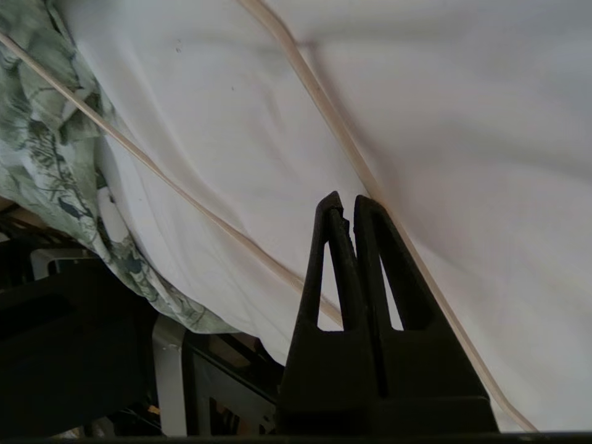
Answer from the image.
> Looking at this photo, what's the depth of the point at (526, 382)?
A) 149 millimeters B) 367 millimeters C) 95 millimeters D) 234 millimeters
A)
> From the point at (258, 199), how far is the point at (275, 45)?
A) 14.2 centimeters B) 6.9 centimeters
B)
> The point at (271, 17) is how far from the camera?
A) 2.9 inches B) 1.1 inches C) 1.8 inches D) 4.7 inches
D)
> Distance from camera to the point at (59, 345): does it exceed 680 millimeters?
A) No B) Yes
A)
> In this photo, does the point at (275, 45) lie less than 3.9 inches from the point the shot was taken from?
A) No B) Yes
A)
